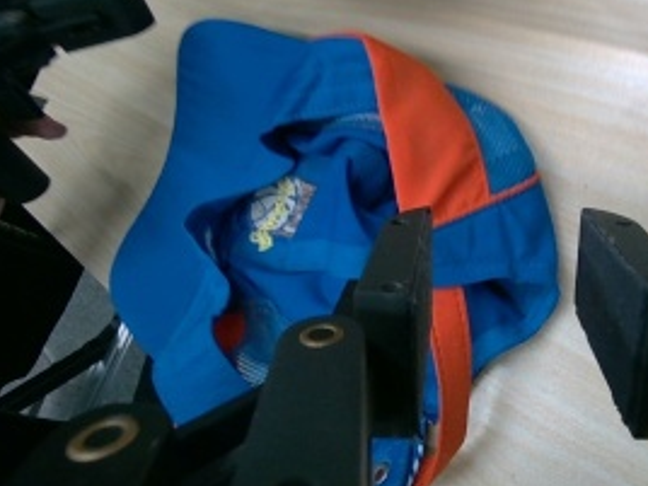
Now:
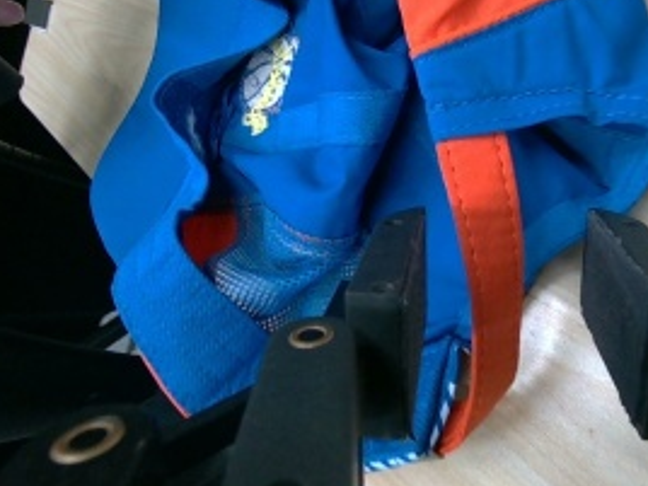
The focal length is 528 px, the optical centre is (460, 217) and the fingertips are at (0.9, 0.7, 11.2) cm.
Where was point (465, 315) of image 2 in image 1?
[432, 399]
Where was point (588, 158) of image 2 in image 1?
[512, 296]
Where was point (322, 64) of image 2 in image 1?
[332, 214]
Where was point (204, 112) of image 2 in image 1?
[217, 228]
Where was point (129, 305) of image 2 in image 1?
[169, 390]
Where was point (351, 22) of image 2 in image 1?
[356, 193]
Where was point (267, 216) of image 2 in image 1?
[277, 318]
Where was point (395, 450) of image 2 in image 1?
out of view
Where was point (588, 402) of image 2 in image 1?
[511, 455]
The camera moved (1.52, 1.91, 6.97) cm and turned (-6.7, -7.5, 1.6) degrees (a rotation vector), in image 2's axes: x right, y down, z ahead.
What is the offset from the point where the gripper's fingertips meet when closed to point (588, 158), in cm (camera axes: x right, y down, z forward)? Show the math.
Match in image 1: (512, 296)
Lens distortion: small
With the camera's turn undone = (512, 296) rotated by (6.7, 7.5, -1.6) degrees = (584, 232)
Shift in y = 232 - 158 = 74 px
Pixels from centre = 232 - 217 = 15 px
Depth = (focal length · move down - pixels from centre · move ahead) / shift = (528 · 1.91 - 15 · 6.97) / 74 = (1008.48 - 104.55) / 74 = 903.93 / 74 = 12.2 cm
Right of the camera = (x - centre x) · depth / focal length = (588 - 460) · 12.2 / 528 = 3.0 cm
Down from the camera = (y - centre y) · depth / focal length = (158 - 217) · 12.2 / 528 = -1.4 cm
Offset = (right, down, depth) - fingertips = (3.0, -1.4, 12.2) - (0.9, 0.7, 11.2) = (2.1, -2.1, 1.0) cm
Between the fingers? no
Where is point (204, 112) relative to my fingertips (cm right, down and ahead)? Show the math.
Match in image 1: (217, 228)
Lens distortion: small
With the camera's turn undone = (217, 228) rotated by (6.7, 7.5, -1.6) degrees = (295, 173)
Shift in x = 295 - 204 = 91 px
Pixels from centre = 295 - 460 = -165 px
Depth = (focal length · move right - pixels from centre · move ahead) / shift = (528 · 1.52 - (-165) · 6.97) / 91 = (802.56 - (-1150.05)) / 91 = 1952.61 / 91 = 21.5 cm
Right of the camera = (x - centre x) · depth / focal length = (204 - 460) · 21.5 / 528 = -10.4 cm
Down from the camera = (y - centre y) · depth / focal length = (112 - 217) · 21.5 / 528 = -4.3 cm
Offset = (right, down, depth) - fingertips = (-10.4, -4.3, 21.5) - (0.9, 0.7, 11.2) = (-11.3, -5.0, 10.3) cm
Between the fingers? no
